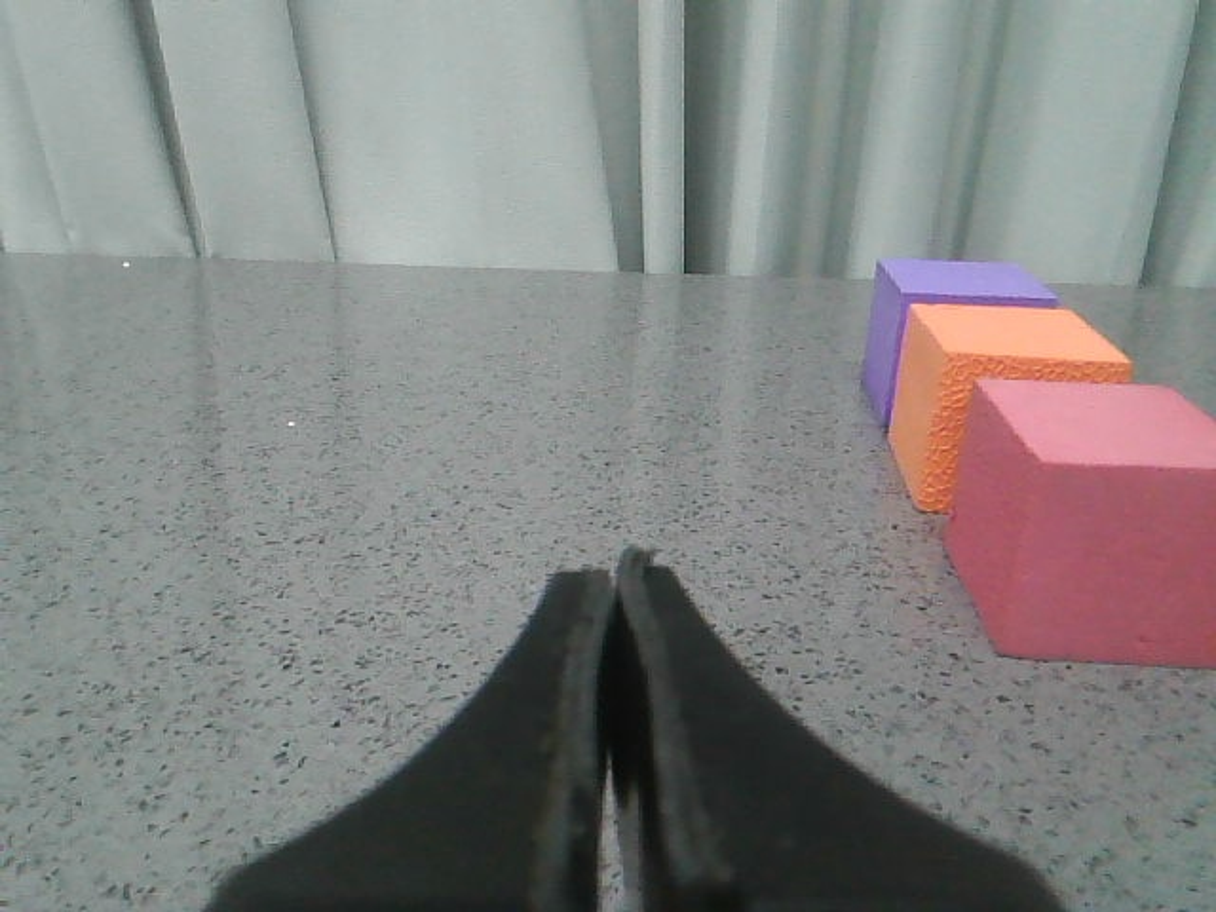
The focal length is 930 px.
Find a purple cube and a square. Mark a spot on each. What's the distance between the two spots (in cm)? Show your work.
Purple cube: pixel (905, 284), depth ≈ 39.1 cm
Square: pixel (1083, 521), depth ≈ 23.4 cm
Offset across the image ≈ 8.1 cm
Depth offset = 39.1 - 23.4 = 15.7 cm
Straight-line distance = √(offset across the image² + depth offset²) = √(8.1² + 15.7²) = 17.7 cm
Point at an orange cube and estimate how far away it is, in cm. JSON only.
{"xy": [956, 342], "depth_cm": 31.5}
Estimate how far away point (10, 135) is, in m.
0.617
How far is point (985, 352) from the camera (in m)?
0.307
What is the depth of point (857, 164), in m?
0.630
